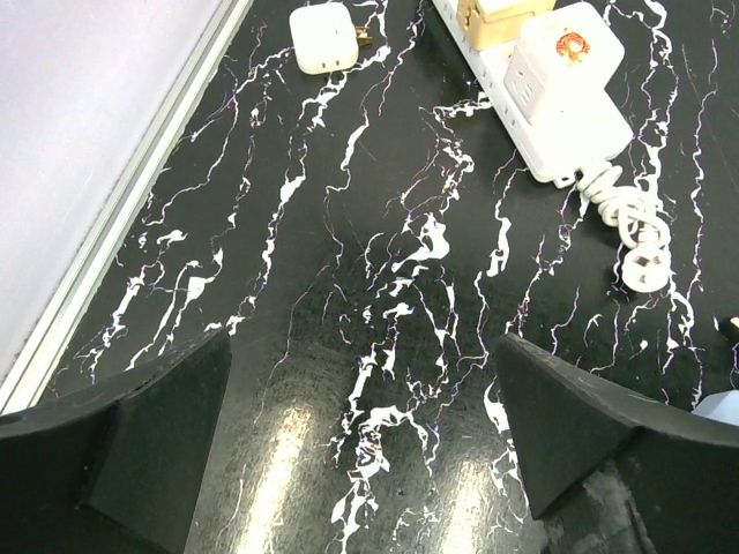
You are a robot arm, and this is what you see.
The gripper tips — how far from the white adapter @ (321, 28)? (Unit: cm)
36.0 centimetres, roughly.

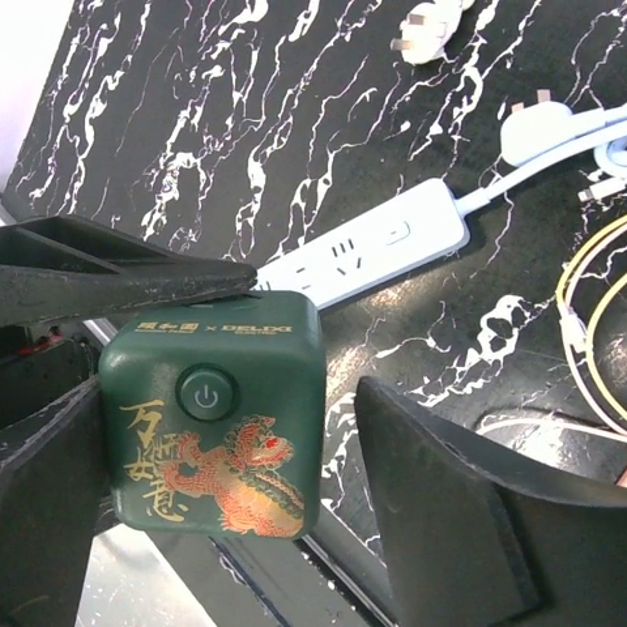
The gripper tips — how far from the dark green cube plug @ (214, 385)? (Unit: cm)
3.0 centimetres, roughly.

